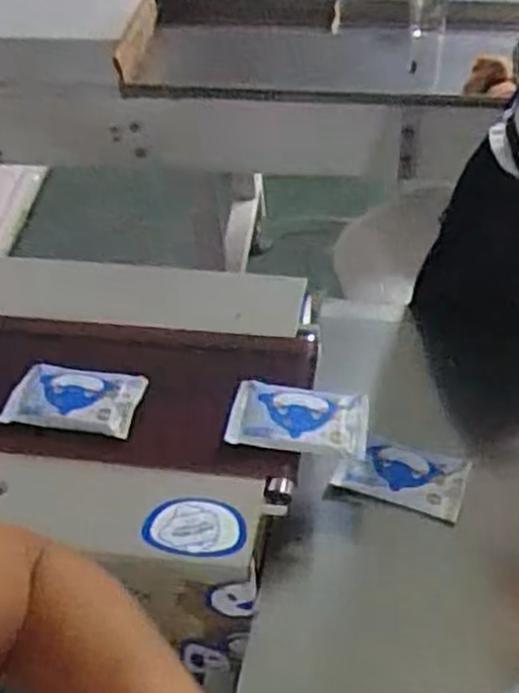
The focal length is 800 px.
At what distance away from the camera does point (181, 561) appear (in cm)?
74.4

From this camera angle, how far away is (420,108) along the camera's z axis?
127.4 centimetres

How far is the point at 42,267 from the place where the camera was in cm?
99.3

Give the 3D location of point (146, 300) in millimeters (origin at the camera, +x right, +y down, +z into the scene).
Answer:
(-134, -54, 970)

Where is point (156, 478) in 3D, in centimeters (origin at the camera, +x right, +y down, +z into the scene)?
(-10.4, 13.5, 81.1)

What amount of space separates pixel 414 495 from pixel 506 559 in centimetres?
41.1

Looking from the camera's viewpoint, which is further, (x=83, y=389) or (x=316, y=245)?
(x=316, y=245)

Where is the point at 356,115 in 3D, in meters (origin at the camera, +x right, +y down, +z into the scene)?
(0.157, -0.372, 1.310)

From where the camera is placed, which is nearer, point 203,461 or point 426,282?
point 203,461

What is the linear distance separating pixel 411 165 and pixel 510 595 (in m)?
0.764

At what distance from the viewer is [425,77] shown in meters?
1.355

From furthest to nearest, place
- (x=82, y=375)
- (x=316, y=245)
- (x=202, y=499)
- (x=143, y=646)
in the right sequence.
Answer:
(x=316, y=245)
(x=82, y=375)
(x=202, y=499)
(x=143, y=646)

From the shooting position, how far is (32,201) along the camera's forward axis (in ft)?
6.516

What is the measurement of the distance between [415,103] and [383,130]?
0.096 metres

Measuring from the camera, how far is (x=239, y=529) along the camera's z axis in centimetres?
76.6

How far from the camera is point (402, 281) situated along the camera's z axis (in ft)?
4.128

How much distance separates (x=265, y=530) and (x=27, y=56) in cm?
90.1

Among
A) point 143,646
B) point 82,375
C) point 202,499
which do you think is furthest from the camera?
point 82,375

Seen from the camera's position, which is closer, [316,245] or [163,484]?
[163,484]

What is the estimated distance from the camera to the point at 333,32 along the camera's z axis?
144.2 centimetres

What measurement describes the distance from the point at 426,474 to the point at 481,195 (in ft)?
1.076

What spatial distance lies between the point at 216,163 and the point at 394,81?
0.361 metres

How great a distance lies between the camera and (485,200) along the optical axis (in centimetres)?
91.0
